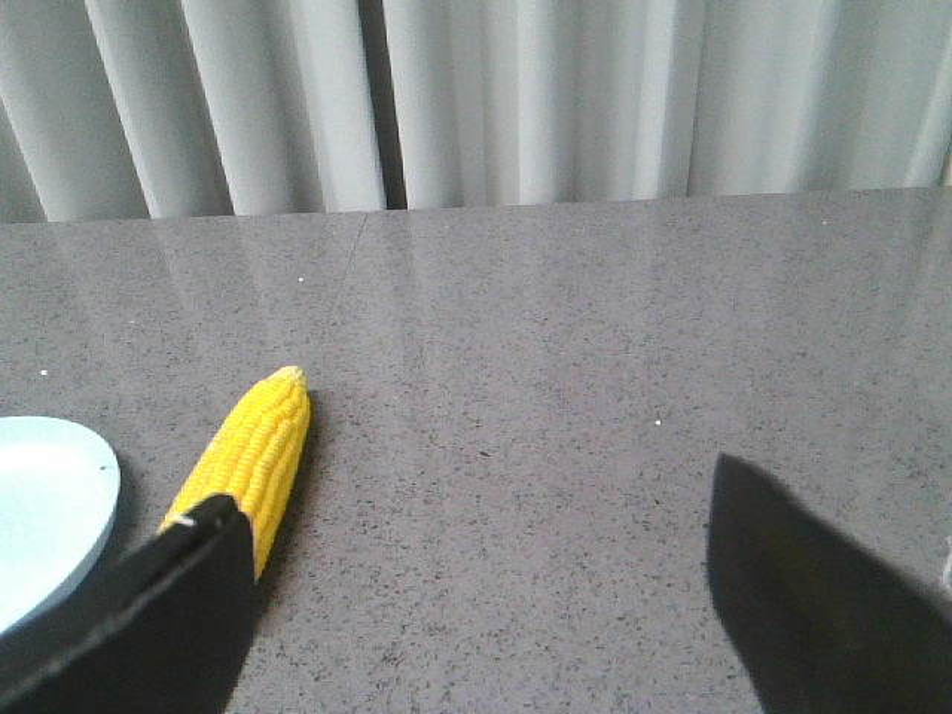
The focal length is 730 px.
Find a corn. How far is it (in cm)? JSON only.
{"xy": [249, 461], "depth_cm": 36.9}
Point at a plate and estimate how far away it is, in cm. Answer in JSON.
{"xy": [57, 464], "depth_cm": 43.1}
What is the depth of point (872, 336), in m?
0.507
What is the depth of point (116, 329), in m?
0.573
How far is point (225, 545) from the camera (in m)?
0.103
